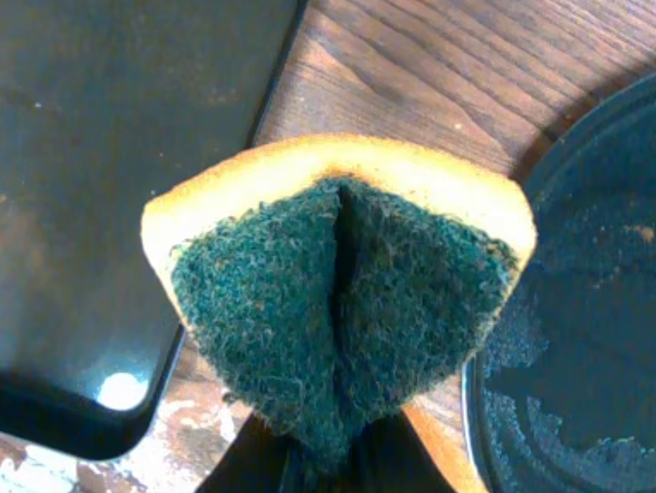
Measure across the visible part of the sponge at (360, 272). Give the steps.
Actual span ~ 3.7 cm
Opposite edges: (256, 150), (447, 373)
Span in the image = sqrt((447 - 256)**2 + (373 - 150)**2) = 294 px
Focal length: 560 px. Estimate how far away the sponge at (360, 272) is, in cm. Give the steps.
Distance from the camera = focal length * actual span / span in the image = 560 * 3.7 / 294 = 7.0 cm
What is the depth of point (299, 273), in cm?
6.8
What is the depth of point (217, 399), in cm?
30.1
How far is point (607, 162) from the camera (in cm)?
31.5
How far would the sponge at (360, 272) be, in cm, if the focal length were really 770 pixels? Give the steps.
Distance from the camera = focal length * actual span / span in the image = 770 * 3.7 / 294 = 9.7 cm
